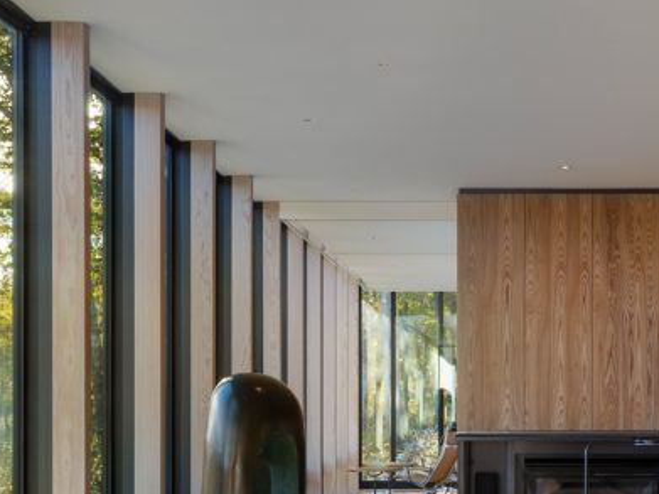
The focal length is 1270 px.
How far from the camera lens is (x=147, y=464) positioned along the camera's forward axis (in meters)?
7.32

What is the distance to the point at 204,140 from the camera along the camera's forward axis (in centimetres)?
868

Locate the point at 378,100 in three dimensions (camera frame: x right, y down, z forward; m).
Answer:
(0.28, -0.82, 7.14)

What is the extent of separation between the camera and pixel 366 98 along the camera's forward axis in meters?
7.10

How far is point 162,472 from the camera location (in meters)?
7.37

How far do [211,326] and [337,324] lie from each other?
8094 mm

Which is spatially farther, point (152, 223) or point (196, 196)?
point (196, 196)

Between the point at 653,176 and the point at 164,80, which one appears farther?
the point at 653,176

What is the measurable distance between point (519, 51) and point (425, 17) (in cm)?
67

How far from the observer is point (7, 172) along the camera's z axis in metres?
5.93

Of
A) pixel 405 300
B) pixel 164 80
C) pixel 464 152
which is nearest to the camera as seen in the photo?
pixel 164 80

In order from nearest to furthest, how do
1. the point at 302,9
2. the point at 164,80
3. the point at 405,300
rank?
the point at 302,9
the point at 164,80
the point at 405,300

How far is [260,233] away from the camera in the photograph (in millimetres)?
11554

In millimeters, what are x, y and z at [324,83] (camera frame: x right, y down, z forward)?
(-20, -862, 6812)

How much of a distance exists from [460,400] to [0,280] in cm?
480

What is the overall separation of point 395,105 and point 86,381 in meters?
2.40

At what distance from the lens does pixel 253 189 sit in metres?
10.4

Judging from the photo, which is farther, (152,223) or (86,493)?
(152,223)

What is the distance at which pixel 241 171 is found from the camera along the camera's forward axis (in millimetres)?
9656

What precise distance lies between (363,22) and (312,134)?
251 cm

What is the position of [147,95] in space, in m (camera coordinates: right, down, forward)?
(-1.01, -0.84, 7.32)

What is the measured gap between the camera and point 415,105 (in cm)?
723

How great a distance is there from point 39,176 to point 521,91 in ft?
8.32
